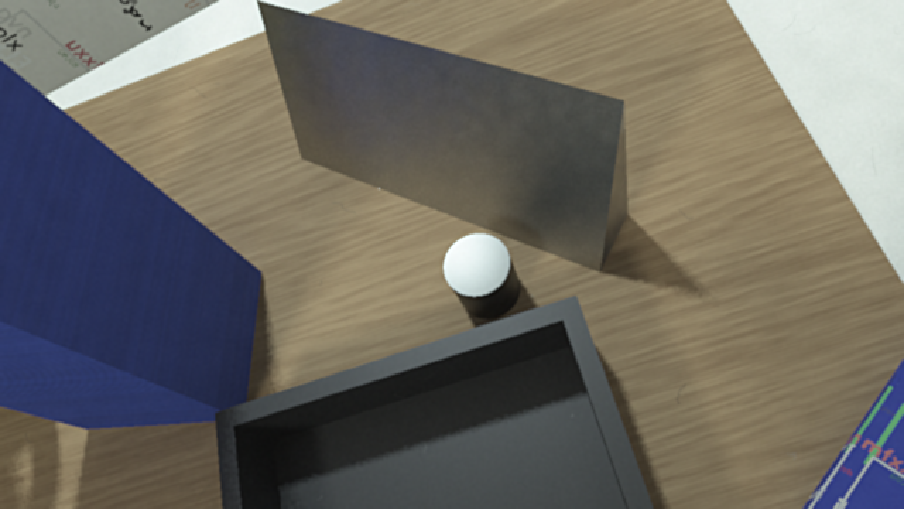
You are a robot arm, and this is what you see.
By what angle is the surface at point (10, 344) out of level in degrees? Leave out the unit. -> 90
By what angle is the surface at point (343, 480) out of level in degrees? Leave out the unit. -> 0
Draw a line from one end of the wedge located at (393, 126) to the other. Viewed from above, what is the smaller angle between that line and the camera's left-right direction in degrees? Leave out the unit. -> 29
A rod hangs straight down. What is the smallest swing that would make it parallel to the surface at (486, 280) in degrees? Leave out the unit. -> 90
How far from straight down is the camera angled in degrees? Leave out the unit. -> 28
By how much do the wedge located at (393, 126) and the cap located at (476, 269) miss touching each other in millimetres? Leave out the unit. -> 9
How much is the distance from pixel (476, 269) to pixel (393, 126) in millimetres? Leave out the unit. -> 55
